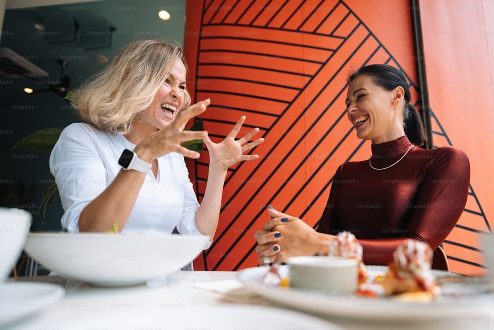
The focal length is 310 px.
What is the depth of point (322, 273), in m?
0.43
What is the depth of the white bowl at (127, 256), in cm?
50.9
